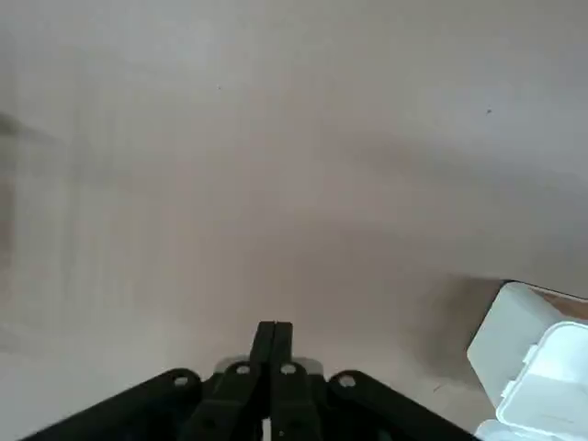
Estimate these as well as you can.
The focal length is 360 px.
What's the distance from my viewpoint to the point at 401,265?
[1] 23.8 centimetres
[2] 46.4 centimetres

[2]

Could you tell me how far apart the point at 519,210 and the point at 529,288 really are?
[1] 32.4 centimetres
[2] 10.3 centimetres
[3] 18.3 centimetres
[4] 57.4 centimetres

[2]

The point at 119,74: less than 90 centimetres from camera?
[1] Yes
[2] No

[1]

